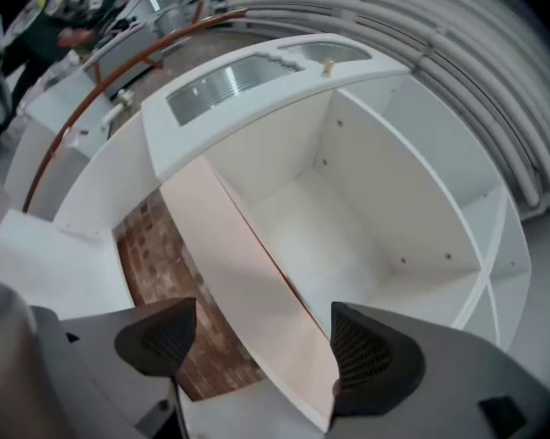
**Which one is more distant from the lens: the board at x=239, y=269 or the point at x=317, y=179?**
The point at x=317, y=179 sits farther back.

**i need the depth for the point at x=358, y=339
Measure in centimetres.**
The depth is 5.4 centimetres.

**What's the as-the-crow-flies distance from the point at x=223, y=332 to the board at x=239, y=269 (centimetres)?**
Around 40.8 centimetres.

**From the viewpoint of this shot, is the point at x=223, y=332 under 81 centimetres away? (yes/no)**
Yes.

